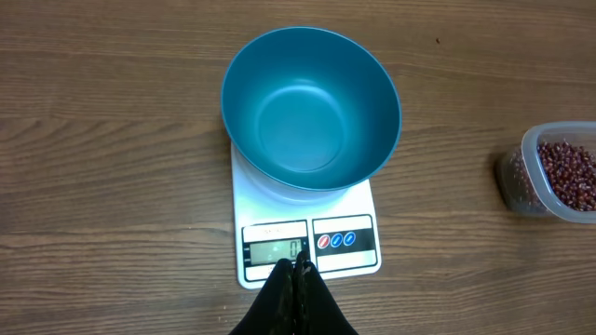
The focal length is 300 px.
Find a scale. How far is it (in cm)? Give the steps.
Pixel: (358, 209)
Edges: (234, 217), (374, 209)
Span in the image = sqrt((374 - 234)^2 + (217 - 209)^2) = 140 px
Real span: about 15.1 cm
Distance from the camera = focal length * real span / span in the image = 300 * 15.1 / 140 = 32.4 cm
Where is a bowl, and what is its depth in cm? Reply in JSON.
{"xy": [310, 130], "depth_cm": 33.1}
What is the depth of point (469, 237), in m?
0.370
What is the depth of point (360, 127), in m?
0.328
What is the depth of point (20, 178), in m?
0.300
